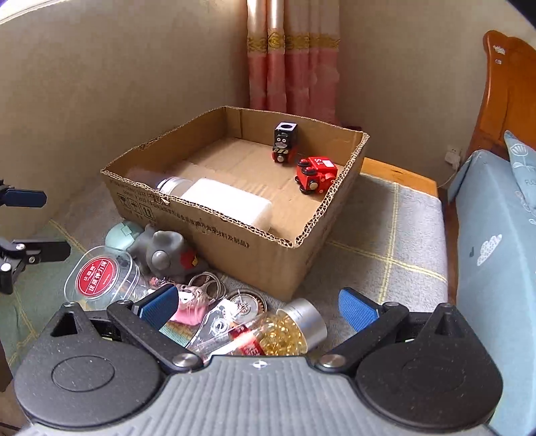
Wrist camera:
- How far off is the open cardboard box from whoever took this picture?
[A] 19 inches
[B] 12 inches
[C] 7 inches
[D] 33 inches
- C
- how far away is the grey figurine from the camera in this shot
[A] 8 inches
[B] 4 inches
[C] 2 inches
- A
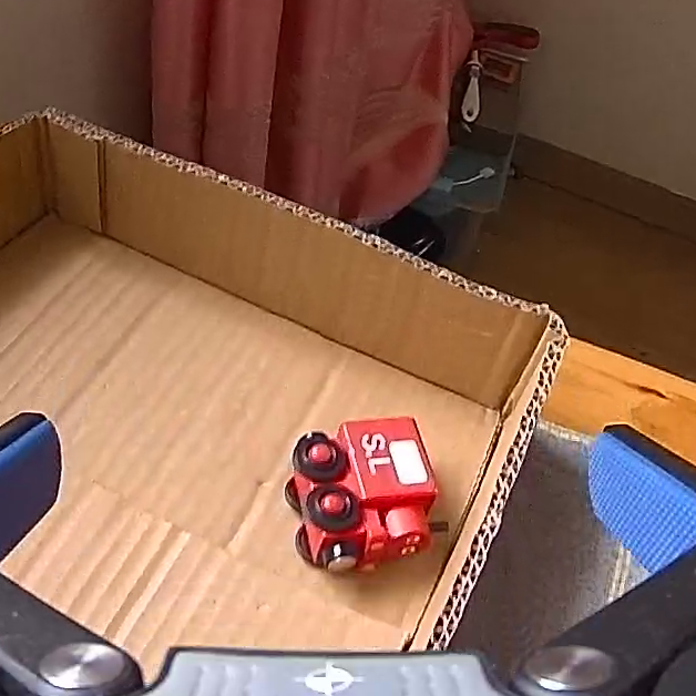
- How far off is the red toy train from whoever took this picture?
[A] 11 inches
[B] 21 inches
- A
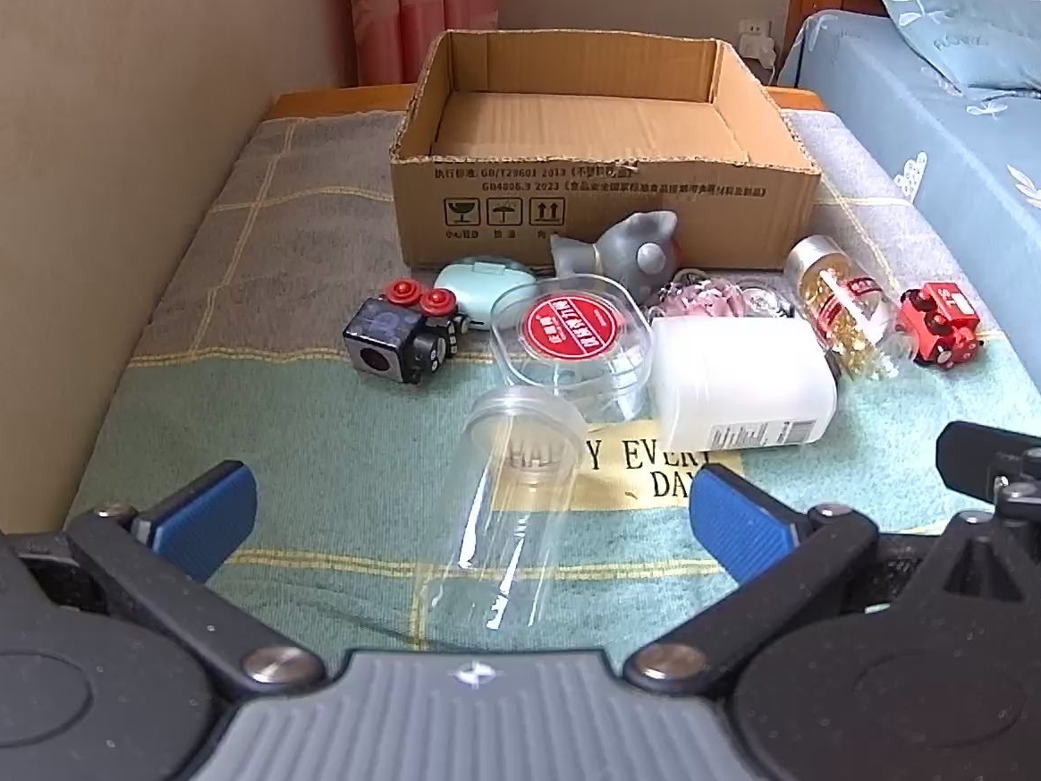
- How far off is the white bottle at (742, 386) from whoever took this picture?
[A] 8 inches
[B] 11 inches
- B
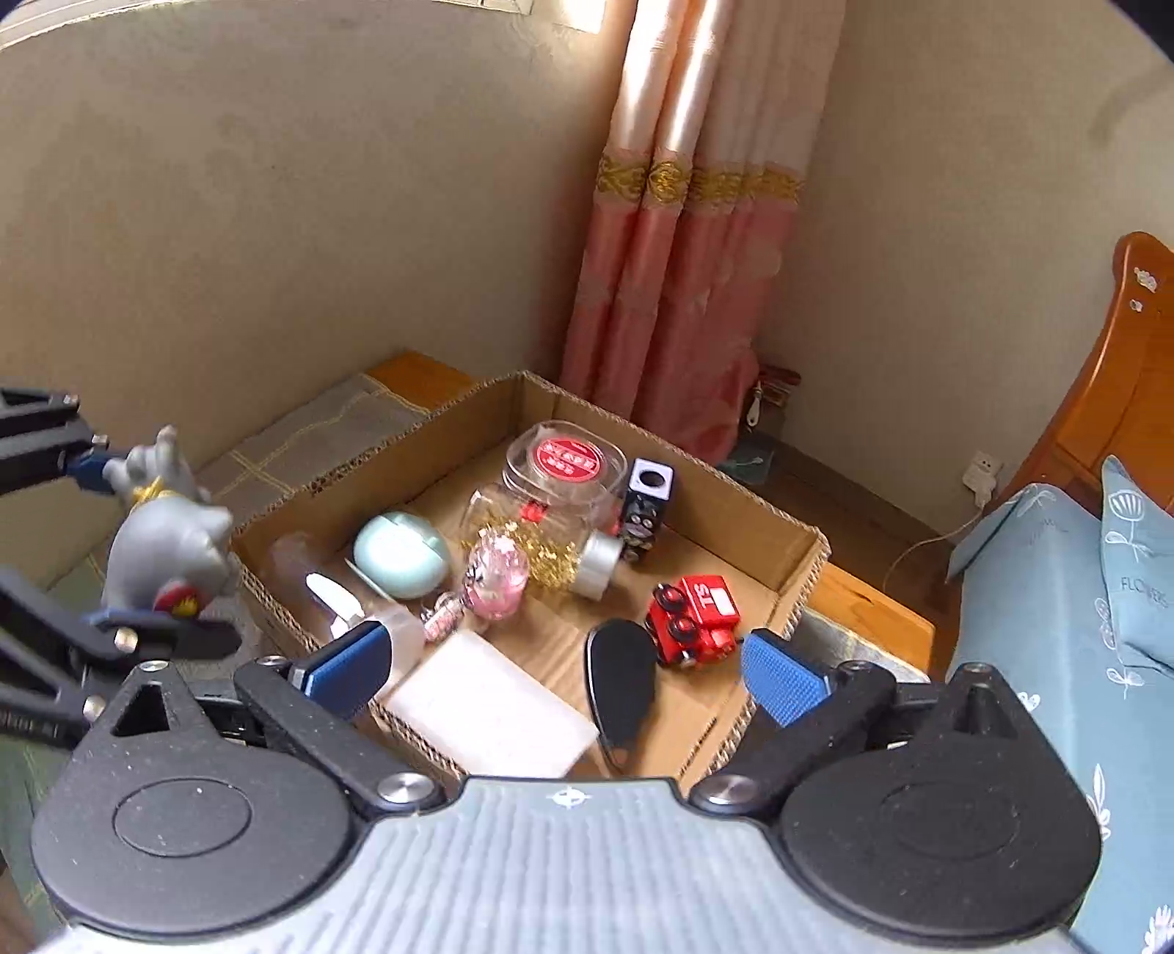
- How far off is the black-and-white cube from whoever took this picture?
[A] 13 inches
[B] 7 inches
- A
